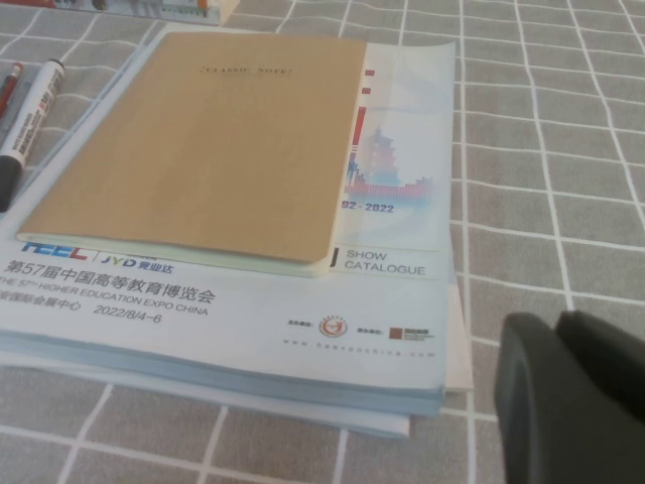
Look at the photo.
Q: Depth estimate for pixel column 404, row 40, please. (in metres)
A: Looks like 0.48 metres.
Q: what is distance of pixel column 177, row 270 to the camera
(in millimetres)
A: 265 millimetres from the camera.
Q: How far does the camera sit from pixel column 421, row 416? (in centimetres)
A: It's about 24 centimetres away.
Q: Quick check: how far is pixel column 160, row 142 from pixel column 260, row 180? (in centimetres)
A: 6 centimetres or so.
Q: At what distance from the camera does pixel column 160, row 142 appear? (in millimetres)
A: The depth is 325 millimetres.
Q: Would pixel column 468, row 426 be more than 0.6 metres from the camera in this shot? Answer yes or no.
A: No.
